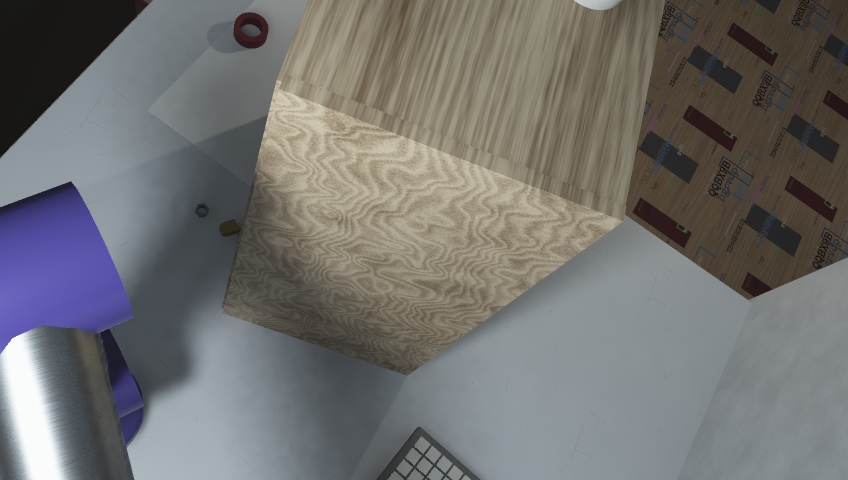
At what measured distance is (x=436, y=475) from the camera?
112.9 cm

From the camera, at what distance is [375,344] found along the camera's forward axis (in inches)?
42.63

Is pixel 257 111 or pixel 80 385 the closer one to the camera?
pixel 80 385

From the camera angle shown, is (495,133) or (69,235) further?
(495,133)

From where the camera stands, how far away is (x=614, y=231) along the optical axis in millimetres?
1343

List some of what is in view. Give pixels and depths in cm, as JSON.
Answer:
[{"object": "plug", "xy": [230, 227], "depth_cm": 116.6}]

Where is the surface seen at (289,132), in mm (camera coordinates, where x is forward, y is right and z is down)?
(638, -98, -78)

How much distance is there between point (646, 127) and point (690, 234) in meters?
0.31

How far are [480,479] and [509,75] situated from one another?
68.0cm

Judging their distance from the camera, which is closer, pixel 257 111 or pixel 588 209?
pixel 588 209

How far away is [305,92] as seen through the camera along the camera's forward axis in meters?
0.59

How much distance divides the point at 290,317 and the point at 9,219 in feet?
1.88

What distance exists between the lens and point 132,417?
3.397 feet

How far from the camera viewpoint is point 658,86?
237.7 centimetres

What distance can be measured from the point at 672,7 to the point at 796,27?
0.41 metres

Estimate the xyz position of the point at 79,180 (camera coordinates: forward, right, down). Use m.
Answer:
(1.144, -0.450, -0.078)

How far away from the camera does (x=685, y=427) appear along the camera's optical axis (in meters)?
1.27

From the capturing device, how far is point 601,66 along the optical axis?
2.187 ft
